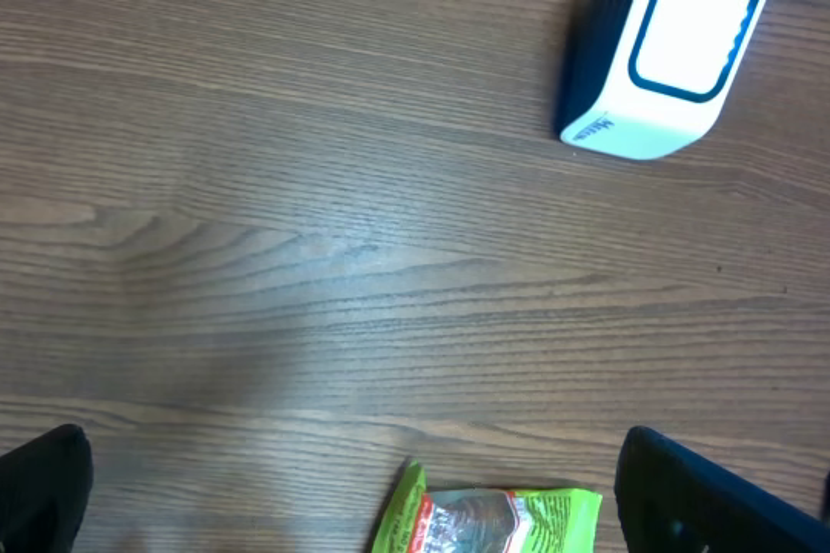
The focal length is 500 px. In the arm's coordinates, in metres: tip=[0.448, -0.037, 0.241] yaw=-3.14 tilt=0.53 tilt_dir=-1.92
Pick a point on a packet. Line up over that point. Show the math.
Packet: pixel (464, 521)
Where the gripper would land: (272, 339)
Offset right in the picture ≈ 0.142 m
Offset up in the picture ≈ -0.133 m
Picture right, in the arm's axes = (cos(yaw), sin(yaw)) = (cos(-3.14), sin(-3.14)) = (-1.000, -0.002)
Picture up, in the arm's axes = (-sin(yaw), cos(yaw)) = (0.002, -1.000)
Move = offset right · picture right + offset up · picture up = 0.142 · (-1.000, -0.002) + (-0.133) · (0.002, -1.000) = (-0.142, 0.133) m
Target = tip + move = (0.448, -0.037) + (-0.142, 0.133) = (0.306, 0.096) m
Distance to move = √((-0.142)² + 0.133²) = 0.195 m
Lined up already (within 0.02 m)? 0.195 ≥ 0.02, so no
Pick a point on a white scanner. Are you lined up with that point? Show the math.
White scanner: pixel (657, 48)
Where the gripper would land: (272, 339)
Offset right in the picture ≈ 0.236 m
Offset up in the picture ≈ 0.191 m
Picture right, in the arm's axes = (cos(yaw), sin(yaw)) = (cos(-3.14), sin(-3.14)) = (-1.000, -0.002)
Picture up, in the arm's axes = (-sin(yaw), cos(yaw)) = (0.002, -1.000)
Move = offset right · picture right + offset up · picture up = 0.236 · (-1.000, -0.002) + 0.191 · (0.002, -1.000) = (-0.236, -0.191) m
Target = tip + move = (0.448, -0.037) + (-0.236, -0.191) = (0.212, -0.228) m
Distance to move = √((-0.236)² + (-0.191)²) = 0.304 m
Lined up (within 0.02 m)? 0.304 ≥ 0.02, so no
